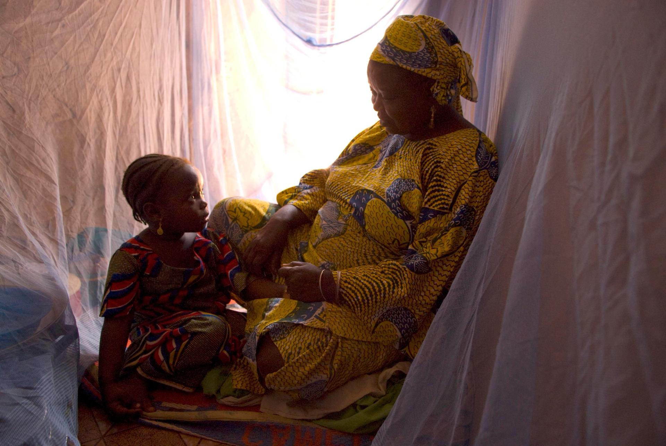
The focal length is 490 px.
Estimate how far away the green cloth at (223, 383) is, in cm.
132.0
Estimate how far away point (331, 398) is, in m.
1.247
